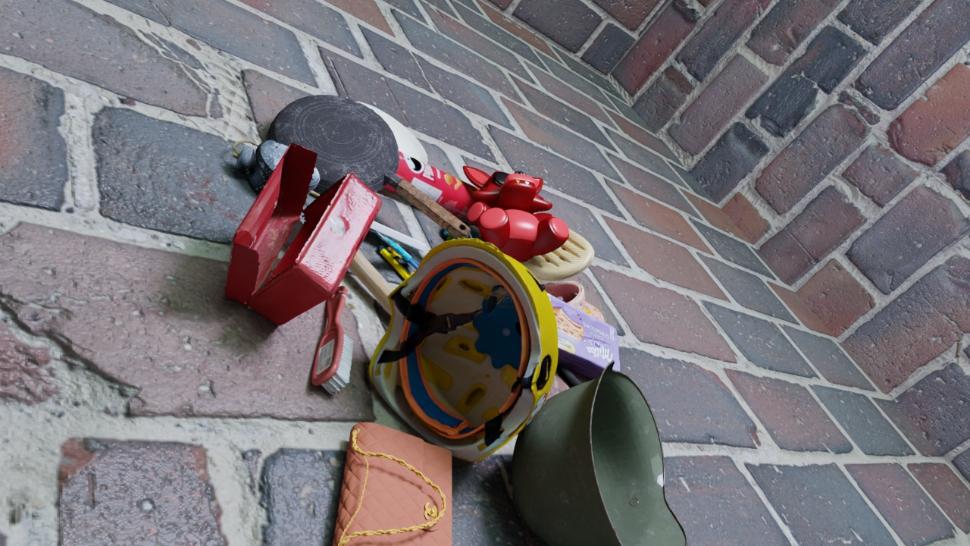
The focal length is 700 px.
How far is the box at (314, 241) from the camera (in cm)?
77.4
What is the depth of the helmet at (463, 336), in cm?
79.2
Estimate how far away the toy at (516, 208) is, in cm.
117.7
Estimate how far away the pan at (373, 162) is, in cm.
105.9
